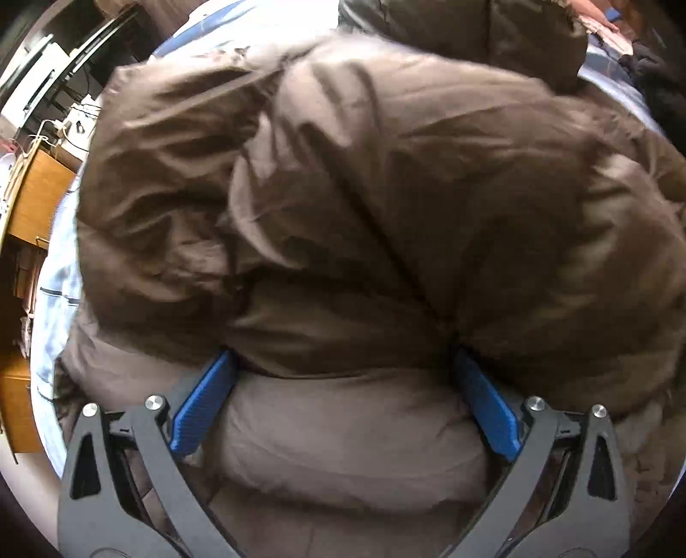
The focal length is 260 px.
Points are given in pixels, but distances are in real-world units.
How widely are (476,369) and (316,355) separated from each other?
0.061 meters

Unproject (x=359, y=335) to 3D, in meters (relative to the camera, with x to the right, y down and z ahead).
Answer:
(0.006, 0.021, 0.092)

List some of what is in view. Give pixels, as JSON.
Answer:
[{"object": "puffy brown quilted jacket", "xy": [386, 215]}, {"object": "pale blue striped bedsheet", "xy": [56, 301]}]

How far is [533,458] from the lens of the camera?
4.2 cm

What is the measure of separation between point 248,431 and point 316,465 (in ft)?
0.094

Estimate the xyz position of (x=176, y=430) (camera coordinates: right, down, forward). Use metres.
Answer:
(-0.050, 0.047, 0.058)

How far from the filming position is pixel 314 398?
0.093 m

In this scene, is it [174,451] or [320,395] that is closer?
[174,451]

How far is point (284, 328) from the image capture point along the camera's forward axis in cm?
9.3

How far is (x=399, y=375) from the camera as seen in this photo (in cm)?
10.0

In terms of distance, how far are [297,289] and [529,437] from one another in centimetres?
9.2

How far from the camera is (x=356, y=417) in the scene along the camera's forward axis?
0.282 feet

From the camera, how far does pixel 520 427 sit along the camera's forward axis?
58 mm

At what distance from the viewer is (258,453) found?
7.6 cm

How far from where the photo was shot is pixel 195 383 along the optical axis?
0.258ft

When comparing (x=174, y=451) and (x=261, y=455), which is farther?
(x=261, y=455)

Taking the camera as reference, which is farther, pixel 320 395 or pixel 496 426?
pixel 320 395
